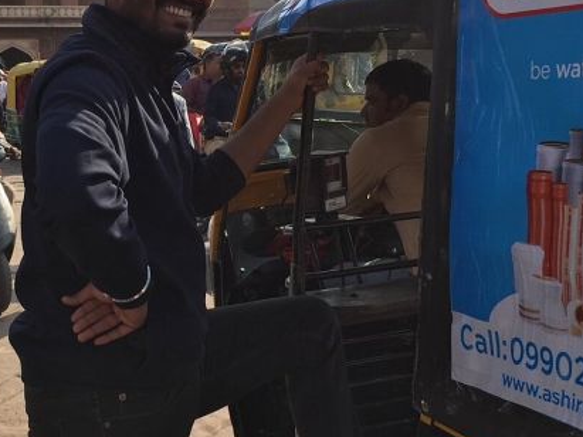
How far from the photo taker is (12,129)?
15.6 m

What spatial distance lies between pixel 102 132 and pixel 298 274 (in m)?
1.16

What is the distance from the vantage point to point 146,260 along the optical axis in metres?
1.55

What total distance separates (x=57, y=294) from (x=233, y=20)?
148 feet

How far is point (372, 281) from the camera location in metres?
3.31

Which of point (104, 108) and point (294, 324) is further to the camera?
point (294, 324)

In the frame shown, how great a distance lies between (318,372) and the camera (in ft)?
6.94

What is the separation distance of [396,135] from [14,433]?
2.36 metres

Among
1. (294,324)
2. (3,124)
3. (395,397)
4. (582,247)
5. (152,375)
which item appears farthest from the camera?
(3,124)

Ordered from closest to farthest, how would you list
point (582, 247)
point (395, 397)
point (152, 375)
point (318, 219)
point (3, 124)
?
point (582, 247)
point (152, 375)
point (395, 397)
point (318, 219)
point (3, 124)

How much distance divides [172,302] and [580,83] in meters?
0.83

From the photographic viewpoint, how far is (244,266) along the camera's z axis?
10.8ft

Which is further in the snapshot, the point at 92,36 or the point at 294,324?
the point at 294,324

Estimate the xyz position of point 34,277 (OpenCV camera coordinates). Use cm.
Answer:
(-52, 12, 173)

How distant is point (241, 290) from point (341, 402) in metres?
1.09

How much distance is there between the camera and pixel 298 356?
6.89 ft

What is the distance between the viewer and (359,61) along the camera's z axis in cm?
334

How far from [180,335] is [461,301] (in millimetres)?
537

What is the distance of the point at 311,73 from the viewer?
7.71 ft

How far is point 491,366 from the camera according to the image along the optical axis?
5.36 ft

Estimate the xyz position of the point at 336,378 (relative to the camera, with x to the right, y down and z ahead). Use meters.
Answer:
(0.10, 0.38, 2.13)

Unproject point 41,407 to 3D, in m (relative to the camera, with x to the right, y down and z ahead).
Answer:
(-0.51, 0.39, 1.74)

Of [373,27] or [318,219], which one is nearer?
[373,27]
